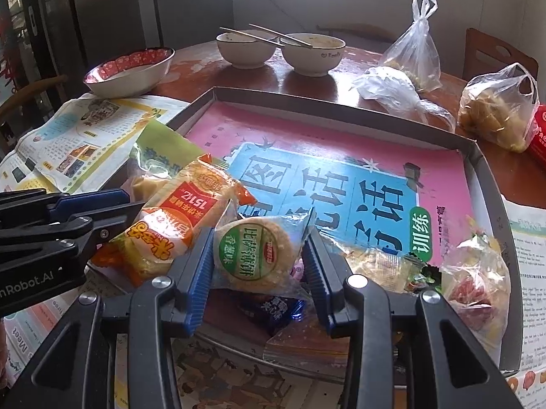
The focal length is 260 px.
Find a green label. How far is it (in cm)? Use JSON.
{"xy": [248, 249], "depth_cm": 10.5}
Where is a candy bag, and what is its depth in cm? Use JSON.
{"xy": [195, 198], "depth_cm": 13.9}
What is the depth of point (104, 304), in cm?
6.5
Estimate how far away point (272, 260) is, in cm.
10.2
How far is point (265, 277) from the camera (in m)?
0.099
